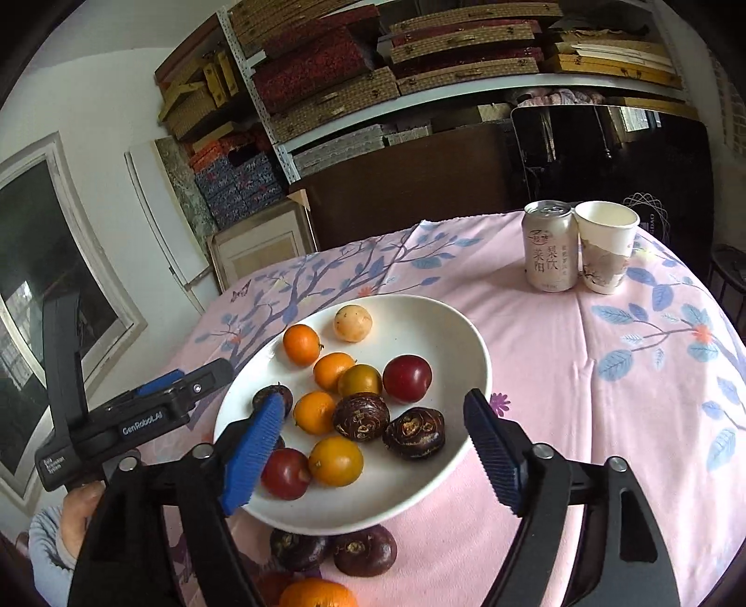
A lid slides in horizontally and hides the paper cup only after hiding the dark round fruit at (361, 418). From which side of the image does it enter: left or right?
left

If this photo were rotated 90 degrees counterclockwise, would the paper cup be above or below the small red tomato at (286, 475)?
above

